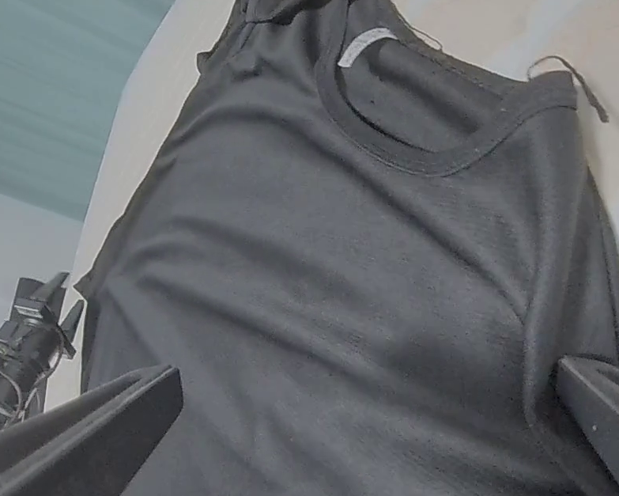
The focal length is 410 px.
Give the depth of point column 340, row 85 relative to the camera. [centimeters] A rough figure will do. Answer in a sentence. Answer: From where the picture was taken, point column 340, row 85 is about 22 cm away.
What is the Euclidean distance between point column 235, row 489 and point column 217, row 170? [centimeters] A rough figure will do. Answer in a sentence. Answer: The distance from point column 235, row 489 to point column 217, row 170 is 22 cm.
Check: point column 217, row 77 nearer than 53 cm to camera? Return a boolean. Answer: true
